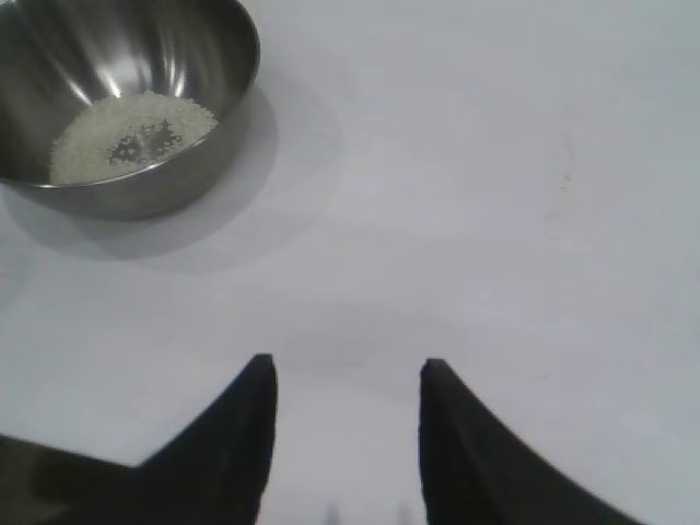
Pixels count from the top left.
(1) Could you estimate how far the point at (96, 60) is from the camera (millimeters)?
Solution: Estimated at 439 millimeters.
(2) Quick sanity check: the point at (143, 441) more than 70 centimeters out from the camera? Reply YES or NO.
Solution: NO
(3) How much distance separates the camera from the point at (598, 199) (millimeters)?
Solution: Around 397 millimeters.
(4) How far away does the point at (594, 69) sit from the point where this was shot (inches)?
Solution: Close to 18.4 inches.
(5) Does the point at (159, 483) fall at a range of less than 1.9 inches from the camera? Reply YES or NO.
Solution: NO
